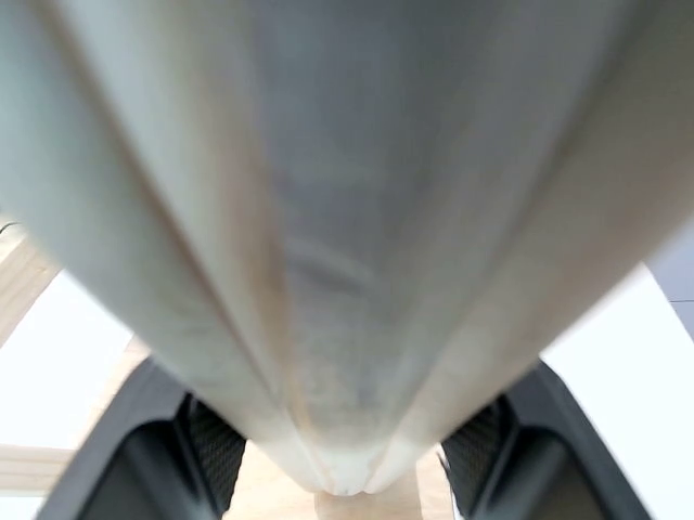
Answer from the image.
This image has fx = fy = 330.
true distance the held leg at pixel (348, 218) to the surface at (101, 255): 3.2 centimeters
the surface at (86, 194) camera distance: 3.8 centimeters
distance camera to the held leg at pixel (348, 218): 3.9 centimeters
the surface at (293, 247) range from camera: 4.2 centimeters
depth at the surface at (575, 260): 4.0 centimeters
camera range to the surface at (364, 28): 3.0 centimeters
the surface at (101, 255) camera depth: 4.2 centimeters
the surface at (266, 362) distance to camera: 5.5 centimeters
